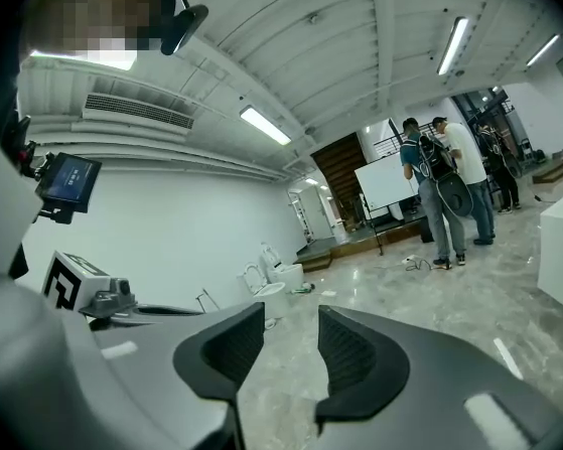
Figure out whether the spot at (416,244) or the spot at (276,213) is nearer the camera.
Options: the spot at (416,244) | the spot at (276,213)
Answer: the spot at (416,244)
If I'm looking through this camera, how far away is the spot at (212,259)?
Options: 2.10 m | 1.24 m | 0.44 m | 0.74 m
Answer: 2.10 m
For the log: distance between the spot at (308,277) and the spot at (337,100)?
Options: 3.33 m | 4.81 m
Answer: 3.33 m
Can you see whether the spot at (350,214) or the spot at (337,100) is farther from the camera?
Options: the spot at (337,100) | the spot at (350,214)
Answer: the spot at (350,214)
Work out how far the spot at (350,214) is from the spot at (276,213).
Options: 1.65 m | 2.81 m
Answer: 2.81 m
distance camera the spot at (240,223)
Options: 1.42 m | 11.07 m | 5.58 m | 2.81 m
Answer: 2.81 m
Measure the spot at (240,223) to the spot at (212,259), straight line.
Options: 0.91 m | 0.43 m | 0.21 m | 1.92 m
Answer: 0.91 m
